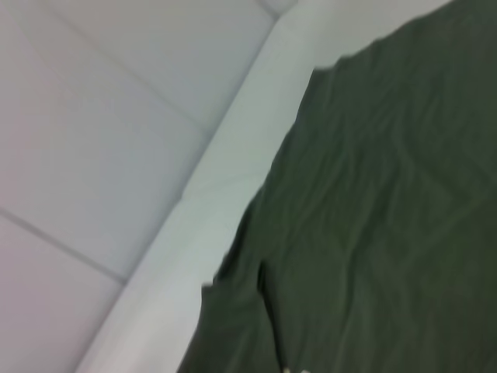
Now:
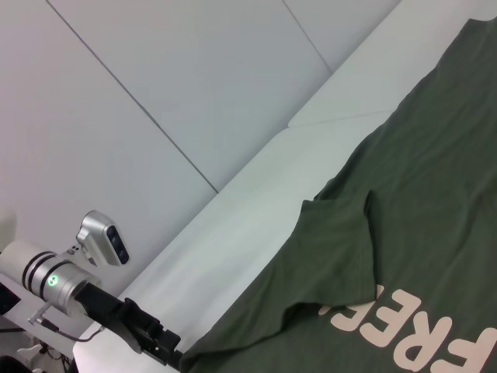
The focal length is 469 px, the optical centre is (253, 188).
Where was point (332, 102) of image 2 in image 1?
[217, 167]
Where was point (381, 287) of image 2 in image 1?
[287, 370]
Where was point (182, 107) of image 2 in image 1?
[64, 208]
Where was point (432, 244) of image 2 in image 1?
[323, 313]
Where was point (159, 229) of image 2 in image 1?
[69, 344]
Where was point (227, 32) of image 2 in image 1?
[95, 121]
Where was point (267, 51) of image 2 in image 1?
[142, 130]
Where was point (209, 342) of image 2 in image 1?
out of view
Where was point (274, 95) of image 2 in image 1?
[160, 171]
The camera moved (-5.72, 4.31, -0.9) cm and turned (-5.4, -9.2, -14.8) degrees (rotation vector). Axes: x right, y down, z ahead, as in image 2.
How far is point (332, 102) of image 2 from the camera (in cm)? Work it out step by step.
Match in image 1: (217, 167)
Lens distortion: small
Corrected for the turn = (217, 167) rotated by (5.4, 9.2, 14.8) degrees = (304, 124)
Shift in x = 304 - 332 = -28 px
Pixels from centre = 304 - 253 = 51 px
Depth = (focal length * move right - pixels from centre * move ahead) / shift = (469 * (-5.72) - 51 * (-0.9)) / (-28) = (-2682.68 - (-45.9)) / (-28) = -2636.78 / (-28) = 94.2 cm
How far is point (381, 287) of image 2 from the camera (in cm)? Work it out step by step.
Match in image 1: (287, 370)
Lens distortion: small
Corrected for the turn = (287, 370) rotated by (5.4, 9.2, 14.8) degrees = (319, 336)
Shift in x = 319 - 381 = -62 px
Pixels from centre = 319 - 253 = 66 px
Depth = (focal length * move right - pixels from centre * move ahead) / shift = (469 * (-5.72) - 66 * (-0.9)) / (-62) = (-2682.68 - (-59.4)) / (-62) = -2623.28 / (-62) = 42.3 cm
